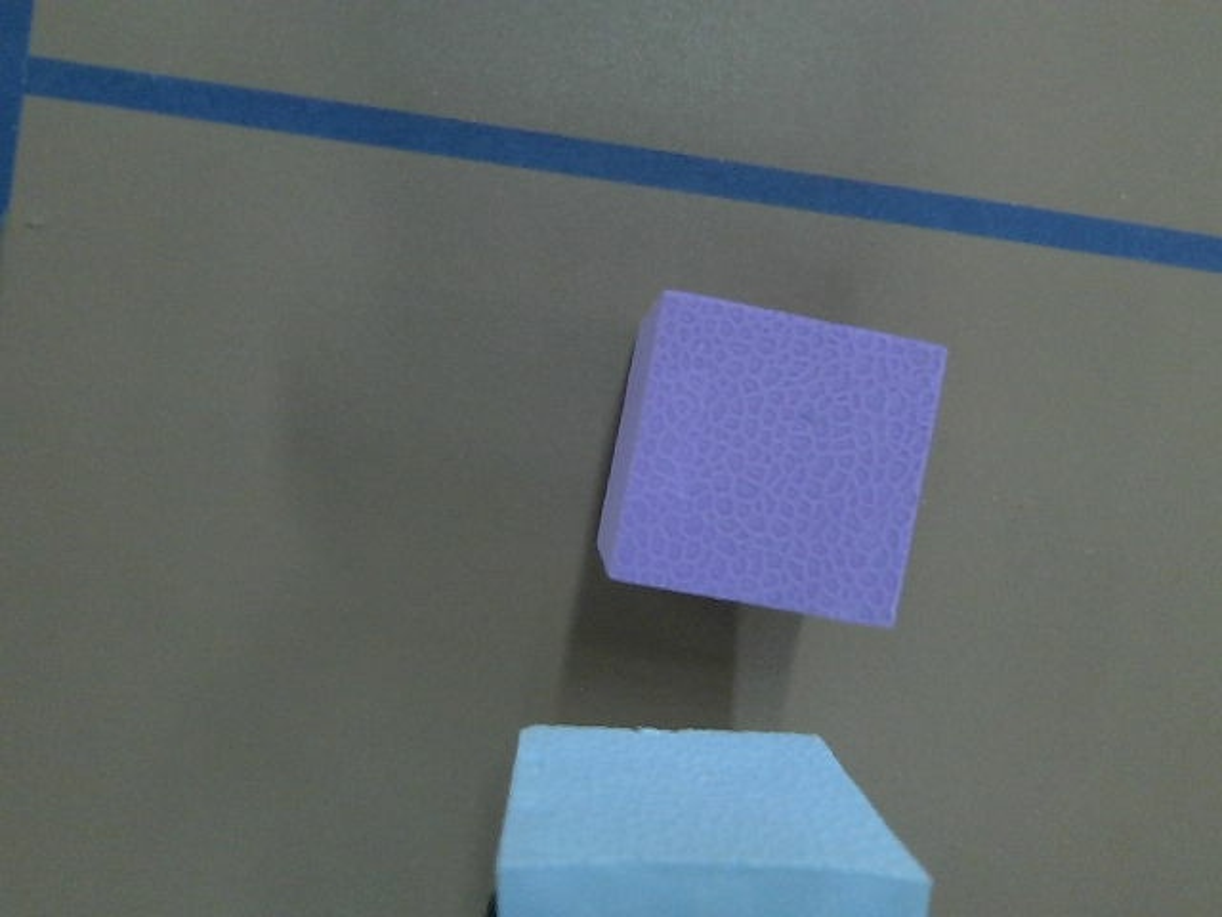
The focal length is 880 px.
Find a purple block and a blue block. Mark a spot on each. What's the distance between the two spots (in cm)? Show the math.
Purple block: at (774, 440), depth ≈ 17.9 cm
Blue block: at (631, 822), depth ≈ 13.0 cm
Difference across the image ≈ 6.5 cm
Depth difference = 17.9 - 13.0 = 4.9 cm
Straight-line distance = √(difference across the image² + depth difference²) = √(6.5² + 4.9²) = 8.1 cm
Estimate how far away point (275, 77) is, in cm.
22.8
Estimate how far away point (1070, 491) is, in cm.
24.7
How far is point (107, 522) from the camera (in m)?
0.230
